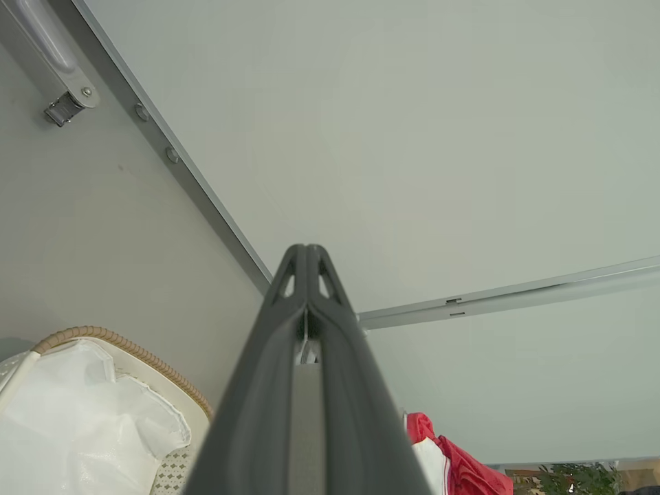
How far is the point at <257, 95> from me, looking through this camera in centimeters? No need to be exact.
56
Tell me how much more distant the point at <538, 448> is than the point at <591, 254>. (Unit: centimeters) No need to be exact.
57
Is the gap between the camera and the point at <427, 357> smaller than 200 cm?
Yes
